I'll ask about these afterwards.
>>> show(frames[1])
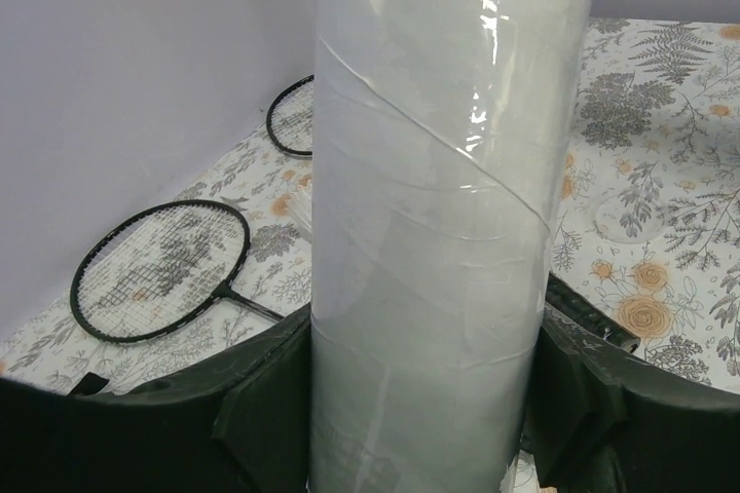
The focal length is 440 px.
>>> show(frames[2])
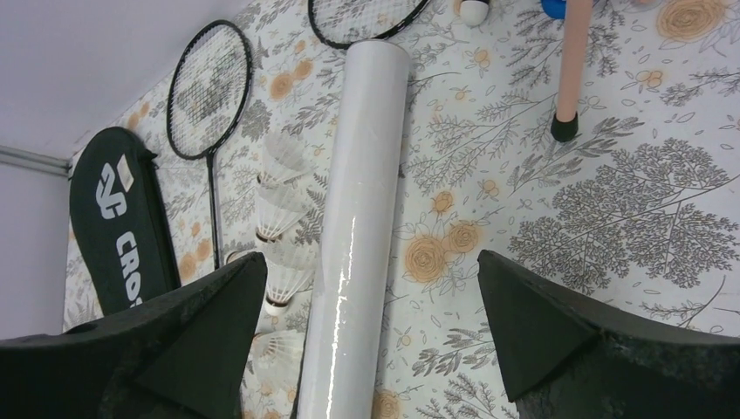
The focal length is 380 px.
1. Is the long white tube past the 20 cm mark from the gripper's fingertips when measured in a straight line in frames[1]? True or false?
false
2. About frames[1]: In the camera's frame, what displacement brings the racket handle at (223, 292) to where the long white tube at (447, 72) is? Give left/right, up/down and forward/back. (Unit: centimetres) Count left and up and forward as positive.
(-22.2, 7.4, -37.7)
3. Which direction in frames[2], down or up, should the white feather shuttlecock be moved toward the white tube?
down
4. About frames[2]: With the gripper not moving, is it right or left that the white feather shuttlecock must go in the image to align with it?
right
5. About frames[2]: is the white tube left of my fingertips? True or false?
true
